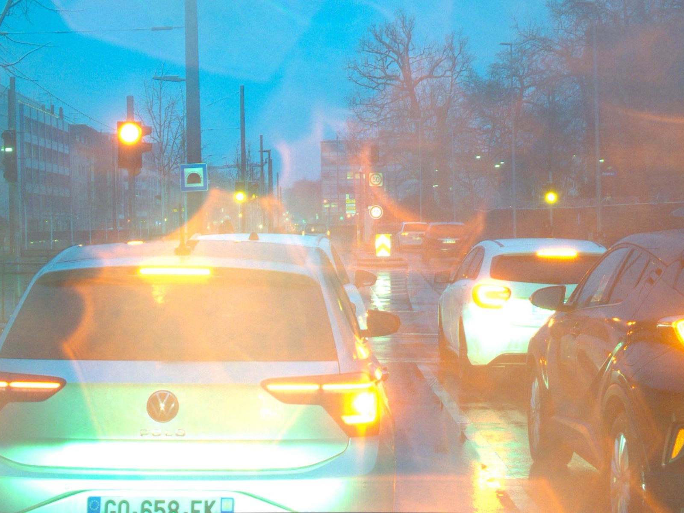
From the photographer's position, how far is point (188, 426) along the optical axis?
5143 mm

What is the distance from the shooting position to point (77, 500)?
16.7 ft

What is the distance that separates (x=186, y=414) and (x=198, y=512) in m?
0.34

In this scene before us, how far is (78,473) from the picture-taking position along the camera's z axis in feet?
16.9

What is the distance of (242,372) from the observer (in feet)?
17.0

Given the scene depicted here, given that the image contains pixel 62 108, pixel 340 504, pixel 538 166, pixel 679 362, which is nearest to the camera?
pixel 340 504

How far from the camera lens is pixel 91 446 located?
5.15 meters

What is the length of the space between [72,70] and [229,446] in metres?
27.0

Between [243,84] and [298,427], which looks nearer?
[298,427]

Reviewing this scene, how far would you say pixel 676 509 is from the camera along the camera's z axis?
6116mm

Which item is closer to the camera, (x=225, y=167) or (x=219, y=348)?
(x=219, y=348)

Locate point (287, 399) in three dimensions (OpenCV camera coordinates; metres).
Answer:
(-0.19, 0.51, 5.20)

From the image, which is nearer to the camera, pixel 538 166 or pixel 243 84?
pixel 538 166

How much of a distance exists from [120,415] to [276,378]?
0.56 metres

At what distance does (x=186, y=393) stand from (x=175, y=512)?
1.35ft

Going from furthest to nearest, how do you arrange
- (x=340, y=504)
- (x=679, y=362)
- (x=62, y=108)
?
(x=62, y=108) > (x=679, y=362) > (x=340, y=504)

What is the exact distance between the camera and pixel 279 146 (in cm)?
3182

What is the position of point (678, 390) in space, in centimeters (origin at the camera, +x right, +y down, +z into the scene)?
(143, 57, 623)

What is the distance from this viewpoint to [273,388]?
514cm

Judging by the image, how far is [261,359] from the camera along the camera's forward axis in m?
5.18

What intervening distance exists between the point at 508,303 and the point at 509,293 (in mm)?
96

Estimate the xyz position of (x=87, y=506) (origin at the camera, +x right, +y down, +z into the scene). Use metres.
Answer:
(-0.88, 0.86, 5.07)

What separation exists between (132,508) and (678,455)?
2381 millimetres
